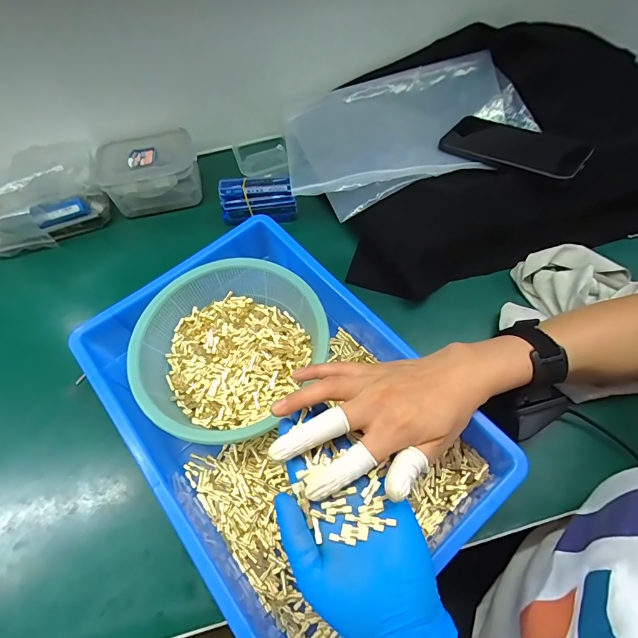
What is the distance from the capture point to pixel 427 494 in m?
0.343

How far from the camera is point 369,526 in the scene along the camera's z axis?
0.830ft

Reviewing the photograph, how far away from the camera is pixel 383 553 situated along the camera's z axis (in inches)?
9.49

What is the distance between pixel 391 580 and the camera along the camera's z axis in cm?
23.4

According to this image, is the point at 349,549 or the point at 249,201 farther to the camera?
the point at 249,201

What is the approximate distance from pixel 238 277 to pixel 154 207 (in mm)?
204

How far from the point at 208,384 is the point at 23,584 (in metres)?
0.227

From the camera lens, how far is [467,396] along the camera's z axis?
11.20 inches

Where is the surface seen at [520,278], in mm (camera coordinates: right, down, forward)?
(234, -47, 440)

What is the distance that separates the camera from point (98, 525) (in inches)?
13.71

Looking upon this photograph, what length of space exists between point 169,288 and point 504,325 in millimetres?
361

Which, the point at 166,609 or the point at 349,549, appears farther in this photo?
the point at 166,609

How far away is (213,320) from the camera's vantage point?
41.8 cm

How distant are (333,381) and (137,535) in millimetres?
237

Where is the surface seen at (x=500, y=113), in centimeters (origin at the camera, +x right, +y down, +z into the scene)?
(24.6, -27.9, 51.4)

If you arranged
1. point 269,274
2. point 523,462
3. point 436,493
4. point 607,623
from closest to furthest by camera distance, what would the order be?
point 607,623 < point 523,462 < point 436,493 < point 269,274

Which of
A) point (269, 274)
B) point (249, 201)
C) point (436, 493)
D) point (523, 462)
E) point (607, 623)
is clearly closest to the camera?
point (607, 623)

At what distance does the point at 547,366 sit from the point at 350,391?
0.547 ft

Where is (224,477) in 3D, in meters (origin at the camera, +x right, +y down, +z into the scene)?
(-0.089, 0.148, 0.355)

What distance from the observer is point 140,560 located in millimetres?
333

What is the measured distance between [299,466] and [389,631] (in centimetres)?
10.8

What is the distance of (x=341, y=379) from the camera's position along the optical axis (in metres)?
0.284

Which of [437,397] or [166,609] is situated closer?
[437,397]
